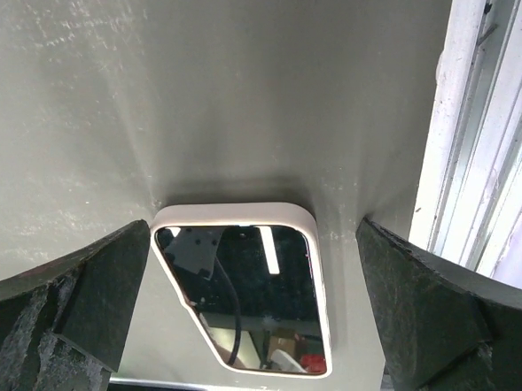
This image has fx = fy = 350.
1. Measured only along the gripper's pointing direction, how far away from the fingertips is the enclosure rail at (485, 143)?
1 centimeter
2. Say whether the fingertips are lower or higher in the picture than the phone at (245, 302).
higher
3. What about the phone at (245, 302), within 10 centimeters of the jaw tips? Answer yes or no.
yes
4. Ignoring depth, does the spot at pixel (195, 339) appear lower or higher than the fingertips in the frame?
lower
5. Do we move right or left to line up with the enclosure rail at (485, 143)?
right
